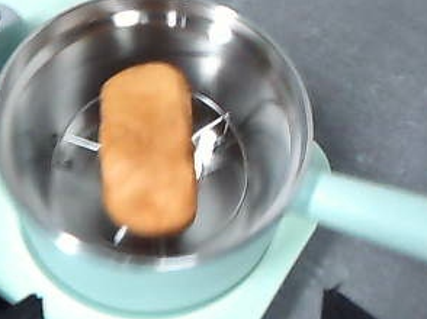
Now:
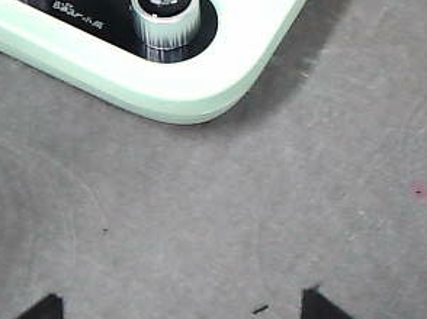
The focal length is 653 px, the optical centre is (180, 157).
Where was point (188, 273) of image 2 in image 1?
out of view
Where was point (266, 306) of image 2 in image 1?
out of view
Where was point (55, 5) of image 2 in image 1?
out of view
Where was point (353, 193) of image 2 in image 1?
out of view
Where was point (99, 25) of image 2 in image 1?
out of view
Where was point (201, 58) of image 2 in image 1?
out of view
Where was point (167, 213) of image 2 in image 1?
out of view
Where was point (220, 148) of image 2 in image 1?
out of view
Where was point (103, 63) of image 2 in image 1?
out of view
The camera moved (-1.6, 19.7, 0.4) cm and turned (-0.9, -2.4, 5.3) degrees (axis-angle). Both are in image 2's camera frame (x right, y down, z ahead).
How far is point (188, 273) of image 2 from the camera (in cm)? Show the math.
Same point in image 1: out of view, so can't triangulate
Depth by eye ≈ 32.5 cm
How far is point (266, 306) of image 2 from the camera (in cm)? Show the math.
Same point in image 1: out of view, so can't triangulate
Depth by eye ≈ 31.6 cm
